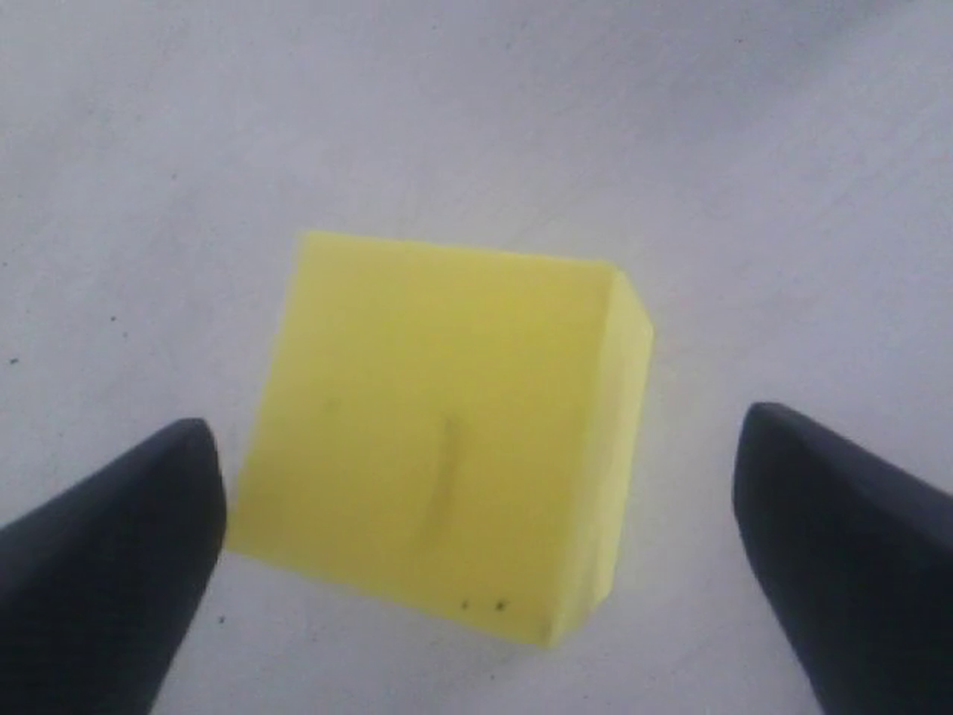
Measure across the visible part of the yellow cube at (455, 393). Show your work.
Real size: about 5.7 cm
Edges: (409, 605), (487, 250)
Apparent size = sqrt((487 - 409)^2 + (605 - 250)^2) = 363 px
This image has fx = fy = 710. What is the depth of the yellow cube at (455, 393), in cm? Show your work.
Distance = focal length * real size / apparent size = 710 * 5.7 / 363 = 11.1 cm
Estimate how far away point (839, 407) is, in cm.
15.7
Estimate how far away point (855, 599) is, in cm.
8.5
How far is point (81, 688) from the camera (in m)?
0.084
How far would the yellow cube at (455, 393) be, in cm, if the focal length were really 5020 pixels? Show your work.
Distance = focal length * real size / apparent size = 5020 * 5.7 / 363 = 78.8 cm
